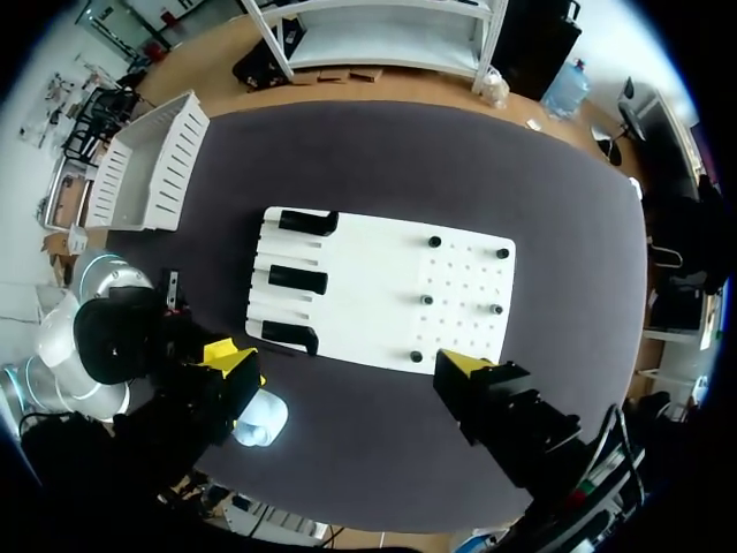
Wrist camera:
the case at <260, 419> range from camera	0.108 metres.
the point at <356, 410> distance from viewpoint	0.250 metres.
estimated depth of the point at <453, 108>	0.265 metres.
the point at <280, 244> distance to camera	0.270 metres.
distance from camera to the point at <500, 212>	0.246 metres.
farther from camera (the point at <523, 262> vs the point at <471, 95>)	The point at <471, 95>.
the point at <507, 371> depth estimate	0.070 metres.
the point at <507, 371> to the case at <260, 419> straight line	0.122 metres.
